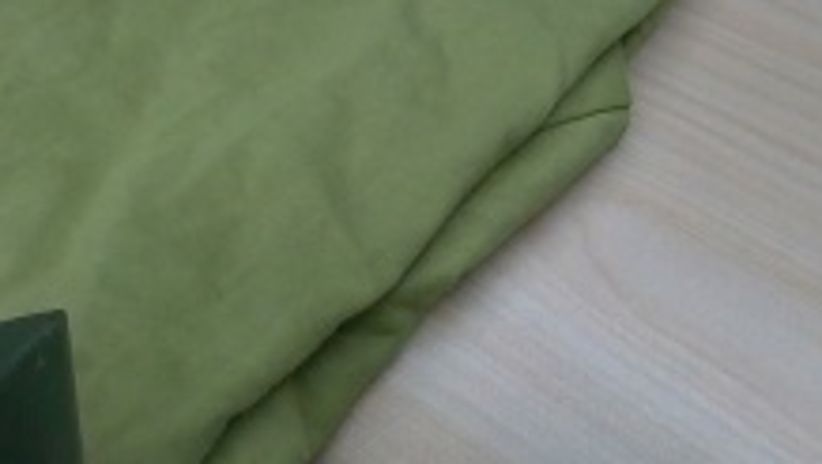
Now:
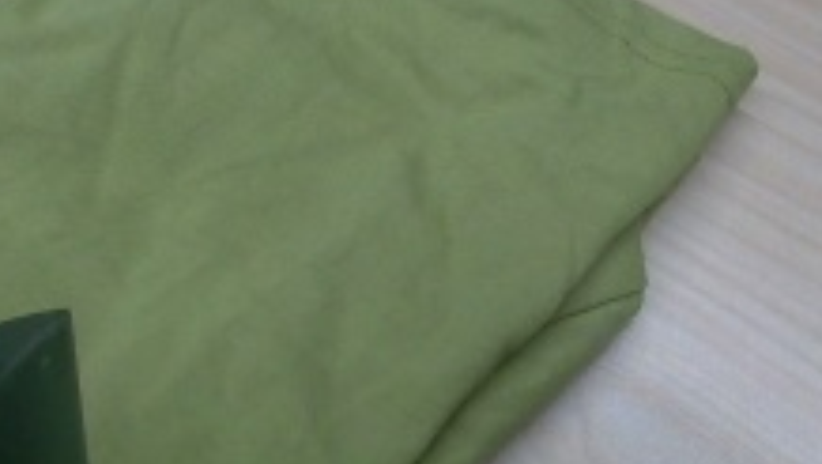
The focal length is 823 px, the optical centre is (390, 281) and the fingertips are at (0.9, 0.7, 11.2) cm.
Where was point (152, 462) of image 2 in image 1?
[181, 240]
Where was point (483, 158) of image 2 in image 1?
out of view
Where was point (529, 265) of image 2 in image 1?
[524, 74]
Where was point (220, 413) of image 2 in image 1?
[242, 204]
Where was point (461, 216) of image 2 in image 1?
[457, 42]
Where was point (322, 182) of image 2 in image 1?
[323, 25]
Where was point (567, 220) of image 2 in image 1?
[556, 38]
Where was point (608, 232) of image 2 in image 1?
[594, 49]
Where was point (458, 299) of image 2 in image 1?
[460, 104]
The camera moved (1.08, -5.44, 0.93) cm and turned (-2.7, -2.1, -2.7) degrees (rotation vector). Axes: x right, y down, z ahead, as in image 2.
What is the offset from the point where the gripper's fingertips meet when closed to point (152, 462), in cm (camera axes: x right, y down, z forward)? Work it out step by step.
In image 1: (181, 240)
Lens distortion: small
With the camera's turn undone = (181, 240) rotated by (2.7, 2.1, 2.7) degrees = (215, 192)
Parallax in y = 192 - 462 = -270 px
Pixels from centre = 192 - 281 = -89 px
Depth = (focal length * move down - pixels from centre * move ahead) / parallax = (823 * (-5.44) - (-89) * 0.93) / (-270) = (-4477.12 - (-82.77)) / (-270) = -4394.35 / (-270) = 16.3 cm
Right of the camera = (x - centre x) * depth / focal length = (152 - 390) * 16.3 / 823 = -4.7 cm
Down from the camera = (y - centre y) * depth / focal length = (462 - 281) * 16.3 / 823 = 3.6 cm
Offset = (right, down, depth) - fingertips = (-4.7, 3.6, 16.3) - (0.9, 0.7, 11.2) = (-5.6, 2.9, 5.1) cm
Between the fingers? no
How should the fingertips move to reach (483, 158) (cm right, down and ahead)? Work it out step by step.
In image 1: out of view, so can't triangulate
Depth by eye ≈ 20.6 cm
Right of the camera = (x - centre x) * depth / focal length = (483 - 390) * 20.6 / 823 = 2.3 cm
Down from the camera = (y - centre y) * depth / focal length = (158 - 281) * 20.6 / 823 = -3.1 cm
Offset = (right, down, depth) - fingertips = (2.3, -3.1, 20.6) - (0.9, 0.7, 11.2) = (1.4, -3.8, 9.4) cm
Between the fingers? no
